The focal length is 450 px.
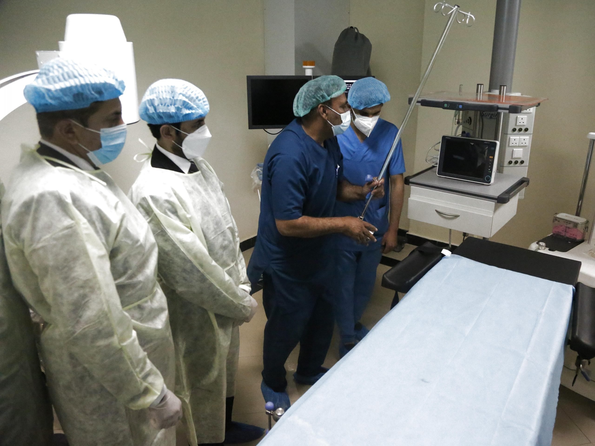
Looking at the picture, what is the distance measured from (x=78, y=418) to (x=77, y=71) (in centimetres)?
84

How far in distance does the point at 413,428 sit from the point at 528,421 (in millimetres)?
252

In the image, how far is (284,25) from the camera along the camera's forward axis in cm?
306

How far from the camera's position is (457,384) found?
1073 mm

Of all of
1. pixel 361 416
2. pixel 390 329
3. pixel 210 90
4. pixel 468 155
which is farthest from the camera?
pixel 210 90

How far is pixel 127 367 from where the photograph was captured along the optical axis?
1059 mm

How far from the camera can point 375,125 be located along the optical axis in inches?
88.7

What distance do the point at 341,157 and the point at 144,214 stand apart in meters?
0.96

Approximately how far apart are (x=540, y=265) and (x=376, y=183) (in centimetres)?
73

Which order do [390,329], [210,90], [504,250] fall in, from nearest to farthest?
[390,329], [504,250], [210,90]

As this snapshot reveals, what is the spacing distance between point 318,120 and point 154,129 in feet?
2.09

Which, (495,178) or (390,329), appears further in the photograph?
(495,178)

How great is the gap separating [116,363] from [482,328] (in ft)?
3.16

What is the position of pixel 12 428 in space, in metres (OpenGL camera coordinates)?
(-0.69, -0.50, -1.08)

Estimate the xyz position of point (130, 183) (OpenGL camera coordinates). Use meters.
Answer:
(-0.98, 0.23, -2.62)

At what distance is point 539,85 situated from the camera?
2727mm

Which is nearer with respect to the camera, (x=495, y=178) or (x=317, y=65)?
(x=495, y=178)

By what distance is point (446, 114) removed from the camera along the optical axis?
3168mm

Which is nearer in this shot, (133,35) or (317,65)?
(133,35)

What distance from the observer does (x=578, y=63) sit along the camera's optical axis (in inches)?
101

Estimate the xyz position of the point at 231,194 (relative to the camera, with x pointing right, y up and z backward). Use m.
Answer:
(-0.50, 0.21, -3.39)

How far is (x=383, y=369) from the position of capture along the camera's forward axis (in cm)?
112

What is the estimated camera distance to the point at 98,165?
1116 mm
